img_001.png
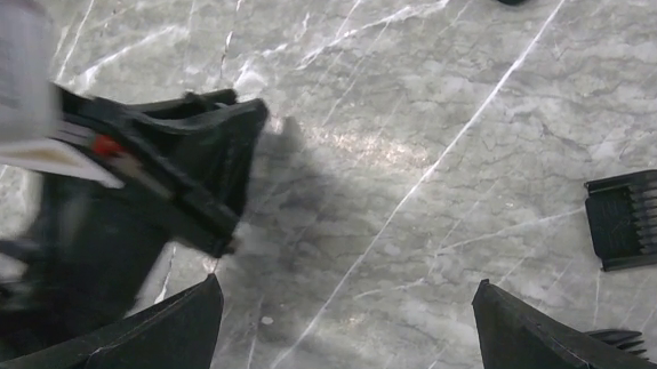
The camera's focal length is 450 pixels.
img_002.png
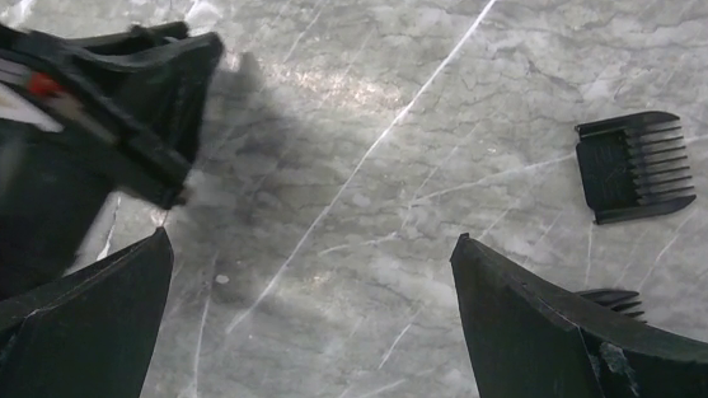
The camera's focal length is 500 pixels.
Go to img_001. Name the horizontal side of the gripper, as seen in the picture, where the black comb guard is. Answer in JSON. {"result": "right"}
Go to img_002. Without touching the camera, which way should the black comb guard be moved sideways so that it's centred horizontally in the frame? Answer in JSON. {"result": "left"}
